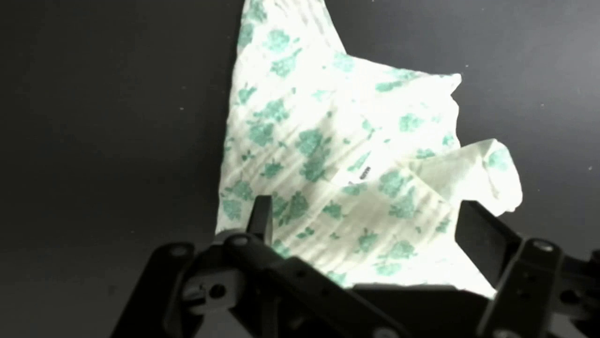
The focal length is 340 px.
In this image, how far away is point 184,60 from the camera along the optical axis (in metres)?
0.207

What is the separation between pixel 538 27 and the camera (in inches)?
7.80

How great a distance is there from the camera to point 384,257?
0.184 metres

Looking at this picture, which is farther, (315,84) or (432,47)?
(432,47)

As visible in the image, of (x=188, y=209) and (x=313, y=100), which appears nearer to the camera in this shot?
(x=313, y=100)

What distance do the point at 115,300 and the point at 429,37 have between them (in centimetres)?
28.2

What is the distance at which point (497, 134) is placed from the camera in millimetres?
217

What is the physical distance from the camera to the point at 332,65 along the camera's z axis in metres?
0.186

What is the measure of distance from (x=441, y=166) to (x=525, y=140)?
7.1cm

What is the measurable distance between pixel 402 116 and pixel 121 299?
0.786ft

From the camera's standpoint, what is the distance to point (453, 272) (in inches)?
7.47

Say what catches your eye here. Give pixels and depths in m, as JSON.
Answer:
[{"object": "towel", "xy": [323, 118], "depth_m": 0.181}, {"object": "tag", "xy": [360, 176], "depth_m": 0.180}]

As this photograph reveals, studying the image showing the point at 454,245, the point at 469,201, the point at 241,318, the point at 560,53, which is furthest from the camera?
the point at 560,53

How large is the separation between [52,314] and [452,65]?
0.334 meters

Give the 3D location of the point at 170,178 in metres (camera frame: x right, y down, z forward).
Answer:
(-0.088, 0.005, 0.230)

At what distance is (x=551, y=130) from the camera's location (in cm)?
21.6

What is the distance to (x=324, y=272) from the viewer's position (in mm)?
190

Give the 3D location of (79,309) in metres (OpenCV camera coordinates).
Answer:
(-0.168, 0.105, 0.261)
